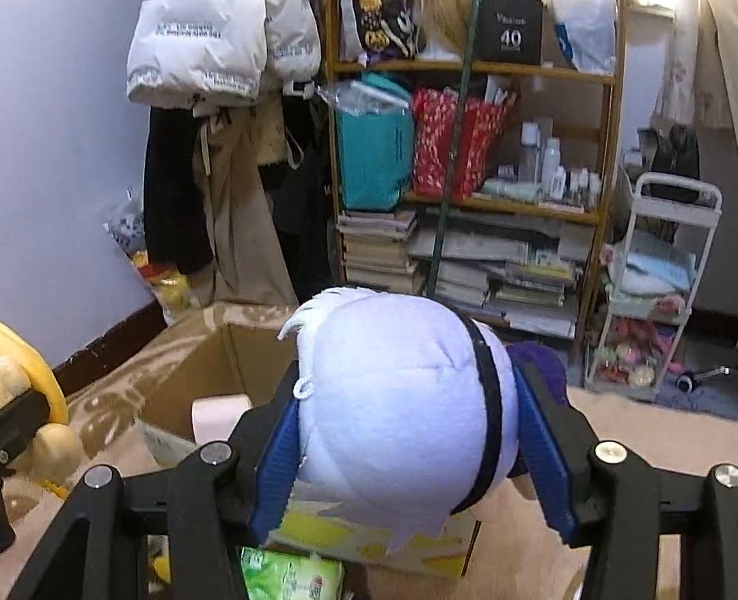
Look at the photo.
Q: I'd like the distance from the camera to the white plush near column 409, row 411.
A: Close to 0.09 m.
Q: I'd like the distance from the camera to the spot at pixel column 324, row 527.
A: Close to 0.25 m.
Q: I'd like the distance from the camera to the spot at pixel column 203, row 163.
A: Close to 0.97 m.
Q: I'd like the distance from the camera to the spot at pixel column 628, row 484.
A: Close to 0.06 m.
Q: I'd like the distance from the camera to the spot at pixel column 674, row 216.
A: Close to 0.64 m.
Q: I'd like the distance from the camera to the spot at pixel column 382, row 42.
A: Close to 0.86 m.
